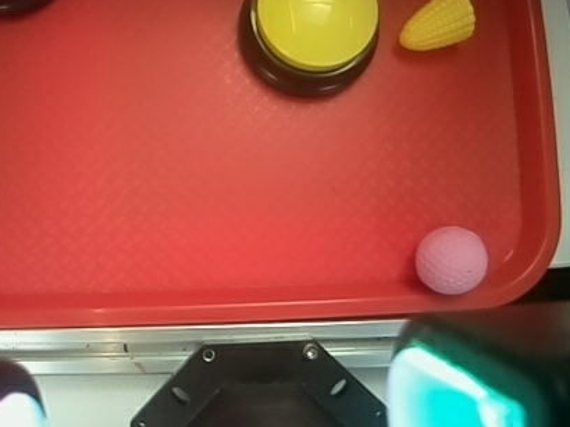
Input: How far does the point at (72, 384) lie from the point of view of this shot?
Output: 26.4 cm.
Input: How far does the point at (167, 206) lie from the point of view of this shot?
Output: 28.1 cm.
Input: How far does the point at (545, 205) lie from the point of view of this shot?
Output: 30.8 cm.
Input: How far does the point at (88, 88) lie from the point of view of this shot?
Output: 27.8 cm.
